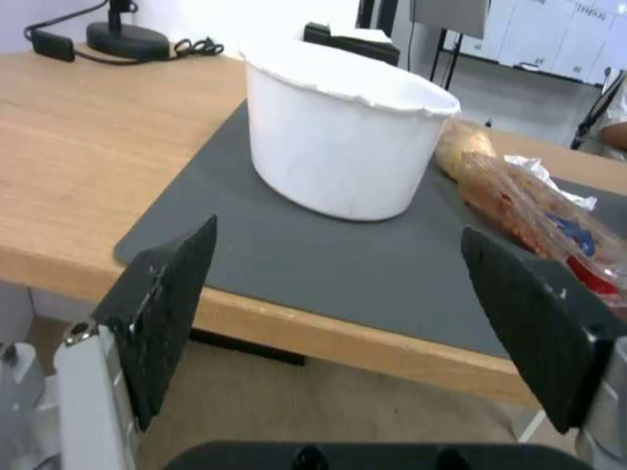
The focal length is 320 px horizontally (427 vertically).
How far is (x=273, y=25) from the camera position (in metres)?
0.77

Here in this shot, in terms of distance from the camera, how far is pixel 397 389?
121.2 cm

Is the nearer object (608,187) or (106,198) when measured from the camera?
(106,198)

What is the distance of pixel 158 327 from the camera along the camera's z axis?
0.09 m

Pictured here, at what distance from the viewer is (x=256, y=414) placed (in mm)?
1041

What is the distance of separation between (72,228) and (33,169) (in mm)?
89

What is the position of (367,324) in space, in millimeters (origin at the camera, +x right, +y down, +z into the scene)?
(37, 46, 222)

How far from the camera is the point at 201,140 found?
0.39 metres

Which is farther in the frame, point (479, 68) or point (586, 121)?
point (479, 68)

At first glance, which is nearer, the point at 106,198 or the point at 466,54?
the point at 106,198

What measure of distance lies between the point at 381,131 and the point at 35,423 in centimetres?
24.8

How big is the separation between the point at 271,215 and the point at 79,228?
5.95 inches

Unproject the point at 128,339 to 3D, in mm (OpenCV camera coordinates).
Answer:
(-44, 19, 75)

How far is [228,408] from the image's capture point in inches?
40.74

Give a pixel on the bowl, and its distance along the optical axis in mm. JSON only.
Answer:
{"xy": [346, 143], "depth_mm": 270}

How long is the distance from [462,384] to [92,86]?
539 millimetres

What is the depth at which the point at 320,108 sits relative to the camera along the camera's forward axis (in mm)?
259

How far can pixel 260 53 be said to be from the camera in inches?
14.41
